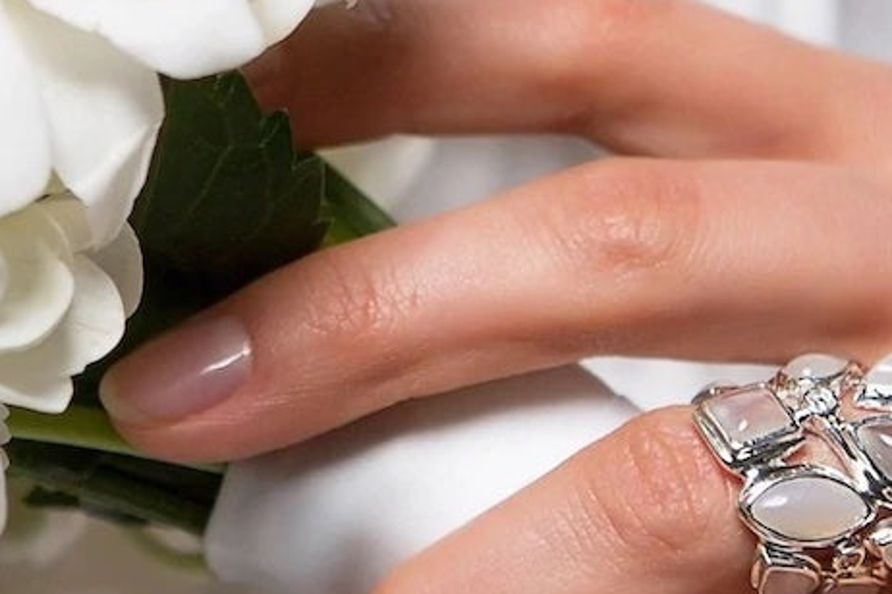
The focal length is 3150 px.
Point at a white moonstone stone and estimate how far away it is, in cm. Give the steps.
Position in the image: (809, 510)
Edge pixels: (748, 508), (869, 510)
Size in the image = sqrt((869 - 748)**2 + (510 - 508)**2) = 121 px
Real size ~ 1.1 cm
Distance from the camera = focal length * real size / size in the image = 3150 * 1.1 / 121 = 28.6 cm
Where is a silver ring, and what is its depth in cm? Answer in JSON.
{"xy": [836, 471], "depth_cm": 29.0}
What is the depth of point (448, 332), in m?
0.29
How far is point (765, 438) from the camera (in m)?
0.29
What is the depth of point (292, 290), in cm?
29.0
